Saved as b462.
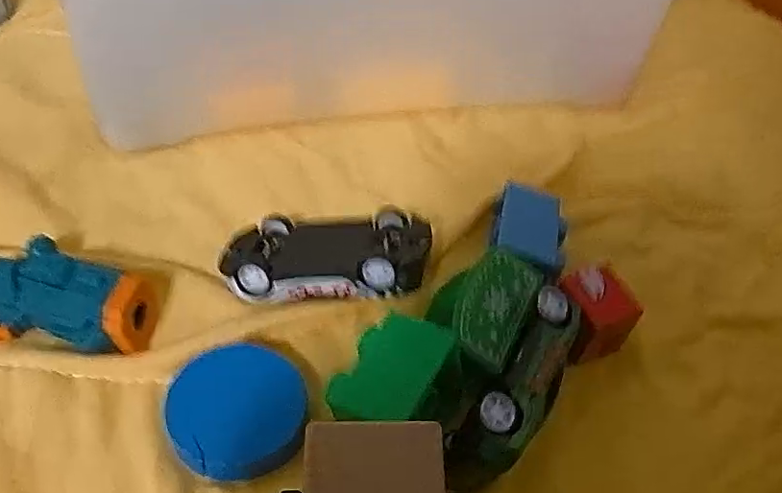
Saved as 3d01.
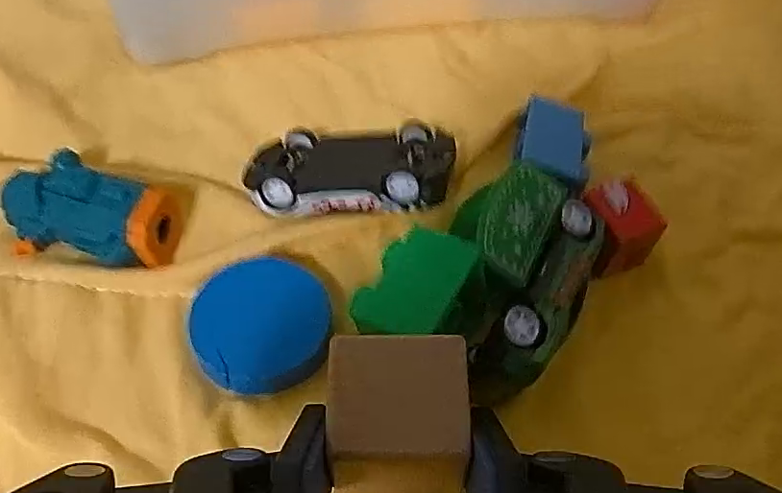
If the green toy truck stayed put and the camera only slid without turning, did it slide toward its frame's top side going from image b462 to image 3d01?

No.

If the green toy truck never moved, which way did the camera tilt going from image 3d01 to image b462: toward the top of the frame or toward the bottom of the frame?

Toward the top of the frame.

